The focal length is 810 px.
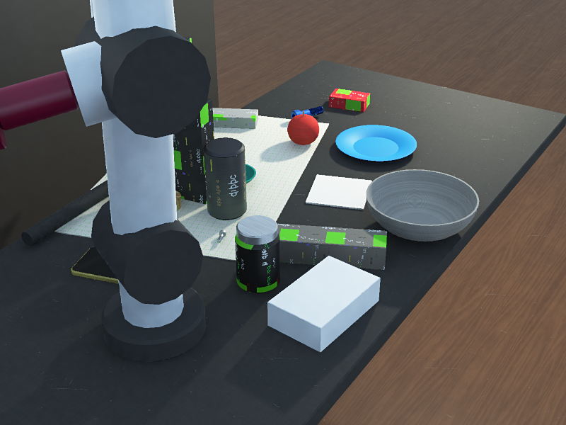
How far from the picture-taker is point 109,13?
2.580 feet

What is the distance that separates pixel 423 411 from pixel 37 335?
1.247m

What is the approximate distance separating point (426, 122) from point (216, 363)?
0.811 meters

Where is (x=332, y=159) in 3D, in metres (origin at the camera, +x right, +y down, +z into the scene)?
(0.093, -0.098, 1.508)

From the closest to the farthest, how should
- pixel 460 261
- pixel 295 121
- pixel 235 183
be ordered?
pixel 235 183 < pixel 295 121 < pixel 460 261

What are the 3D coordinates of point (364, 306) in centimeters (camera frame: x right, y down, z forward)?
(11.1, 12.9, 110.7)

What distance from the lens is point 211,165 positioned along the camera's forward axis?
1273 millimetres

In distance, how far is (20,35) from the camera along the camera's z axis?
159.2cm

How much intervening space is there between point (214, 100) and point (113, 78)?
57.21 inches

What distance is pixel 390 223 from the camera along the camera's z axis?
122.6 centimetres

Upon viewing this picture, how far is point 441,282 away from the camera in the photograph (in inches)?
99.90

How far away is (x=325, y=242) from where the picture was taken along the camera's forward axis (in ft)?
3.926

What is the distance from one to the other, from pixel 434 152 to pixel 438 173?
7.74 inches

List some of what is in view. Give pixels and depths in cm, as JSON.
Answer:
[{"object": "box", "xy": [235, 118], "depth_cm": 161.2}, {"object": "plate", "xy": [376, 142], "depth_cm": 155.9}, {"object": "bolt", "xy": [308, 111], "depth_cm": 164.6}]

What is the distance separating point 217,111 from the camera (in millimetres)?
1636

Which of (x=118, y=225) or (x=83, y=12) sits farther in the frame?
(x=83, y=12)

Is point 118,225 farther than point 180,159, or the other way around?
point 180,159

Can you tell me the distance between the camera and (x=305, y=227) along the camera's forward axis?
1234 mm
